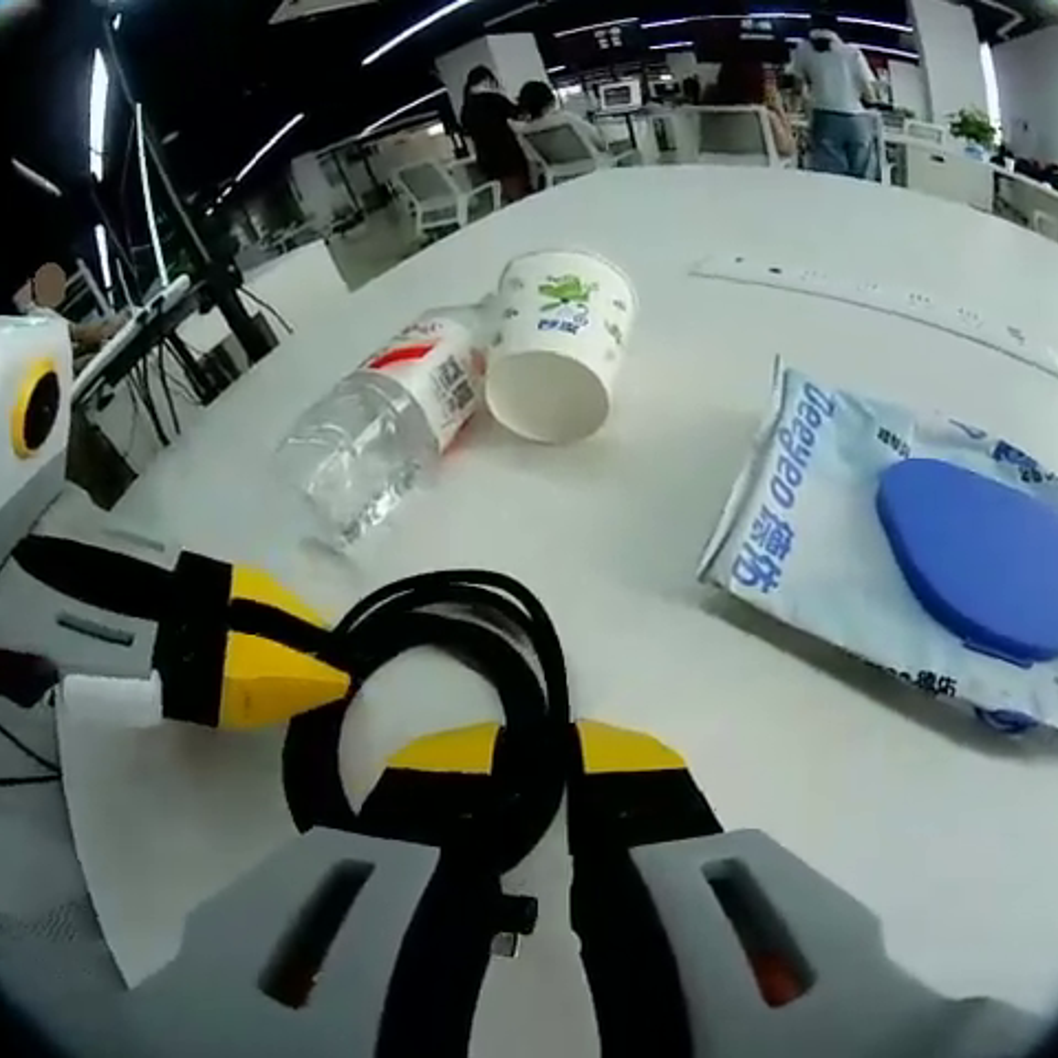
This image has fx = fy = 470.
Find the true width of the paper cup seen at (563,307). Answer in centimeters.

5 centimeters

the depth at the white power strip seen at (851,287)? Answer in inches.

9 inches

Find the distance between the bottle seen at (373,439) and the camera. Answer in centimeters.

18 centimeters

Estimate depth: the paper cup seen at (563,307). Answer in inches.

7 inches

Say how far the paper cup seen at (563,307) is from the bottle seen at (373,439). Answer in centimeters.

10 centimeters

